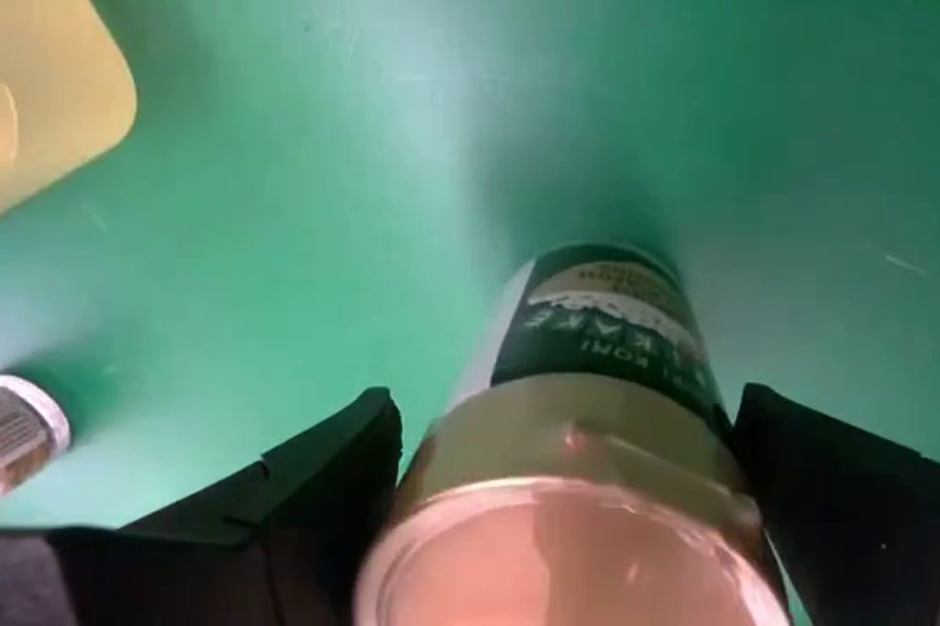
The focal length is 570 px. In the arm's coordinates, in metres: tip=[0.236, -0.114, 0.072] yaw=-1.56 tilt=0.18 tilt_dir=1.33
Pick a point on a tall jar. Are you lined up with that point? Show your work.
Tall jar: at (582, 454)
Where the gripper would land: (567, 417)
Offset right in the picture ≈ 0.005 m
Offset up in the picture ≈ 0.014 m, after correcting for the viewing angle (in raw pixels, the point is below the landing spot)
Picture right, in the arm's axes = (cos(yaw), sin(yaw)) = (cos(-1.56), sin(-1.56)) = (0.011, -1.000)
Picture up, in the arm's axes = (-sin(yaw), cos(yaw)) = (1.000, 0.011)
Move = offset right × picture right + offset up × picture up = 0.005 × (0.011, -1.000) + 0.014 × (1.000, 0.011) = (0.014, -0.005) m
New position = tip + move = (0.236, -0.114) + (0.014, -0.005) = (0.250, -0.119) m
Distance to move = √(0.014² + (-0.005)²) = 0.015 m
Lined up (within 0.02 m)? 0.015 < 0.02, so yes
